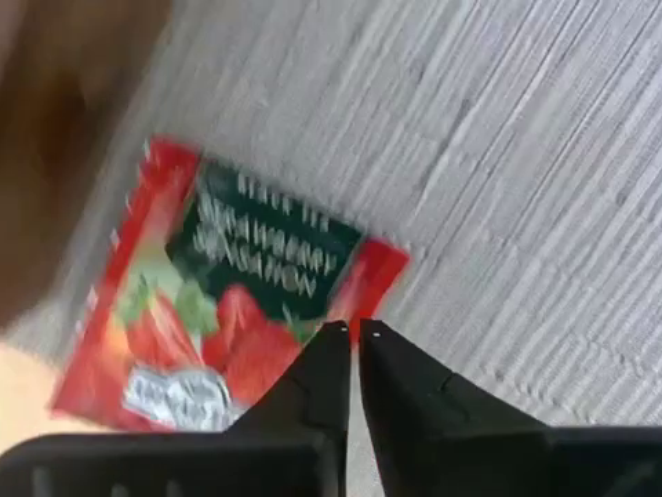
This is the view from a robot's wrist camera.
camera-nearest of the spot at pixel <659, 354> and the spot at pixel <164, 220>:
spot at pixel <164, 220>
direct distance the spot at pixel <316, 220>–the spot at pixel <218, 356> (centimeters):
4
distance the spot at pixel <455, 26> to the spot at pixel <659, 354> (centimeters):
10
the spot at pixel <170, 340> z-depth (centimeters):
11
lens-to-spot at pixel <455, 26> distance (centimeters):
10
depth at the spot at pixel <218, 356> (centimeters):
11
dist the spot at pixel <164, 220> to the spot at pixel <170, 340> (centimeters):
3
